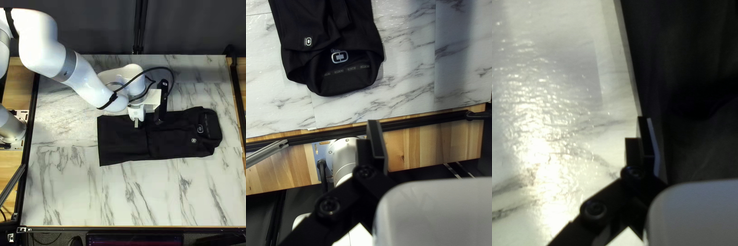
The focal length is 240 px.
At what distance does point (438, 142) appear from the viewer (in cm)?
68.8

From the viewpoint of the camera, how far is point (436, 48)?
582 mm

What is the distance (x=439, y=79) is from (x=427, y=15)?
0.153 m

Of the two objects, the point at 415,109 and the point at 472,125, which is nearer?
the point at 415,109

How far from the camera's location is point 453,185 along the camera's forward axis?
7.8cm

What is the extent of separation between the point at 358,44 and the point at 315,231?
0.464 meters

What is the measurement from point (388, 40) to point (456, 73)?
0.632ft

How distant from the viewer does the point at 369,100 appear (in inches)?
23.61

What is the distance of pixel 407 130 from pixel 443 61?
0.632ft

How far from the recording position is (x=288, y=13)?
0.480 m

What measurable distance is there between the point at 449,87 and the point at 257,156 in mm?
493

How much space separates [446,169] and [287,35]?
2.982 ft

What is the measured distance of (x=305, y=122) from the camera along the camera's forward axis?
1.934 feet

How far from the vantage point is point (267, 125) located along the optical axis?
0.574 meters

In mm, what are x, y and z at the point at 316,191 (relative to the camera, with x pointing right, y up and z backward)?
(-264, -341, -1174)

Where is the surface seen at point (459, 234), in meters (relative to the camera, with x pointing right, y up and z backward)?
(0.023, -0.028, -0.063)

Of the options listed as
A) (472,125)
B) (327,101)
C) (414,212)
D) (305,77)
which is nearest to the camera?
(414,212)

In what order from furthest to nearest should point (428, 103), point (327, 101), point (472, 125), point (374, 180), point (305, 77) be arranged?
point (472, 125)
point (428, 103)
point (327, 101)
point (305, 77)
point (374, 180)

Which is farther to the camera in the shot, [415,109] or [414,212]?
[415,109]

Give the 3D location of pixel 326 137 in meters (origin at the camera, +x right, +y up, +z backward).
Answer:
(-0.111, -0.037, -0.610)

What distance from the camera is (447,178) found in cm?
107.9

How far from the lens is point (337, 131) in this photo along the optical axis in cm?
61.3

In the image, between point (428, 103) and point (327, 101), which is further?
point (428, 103)
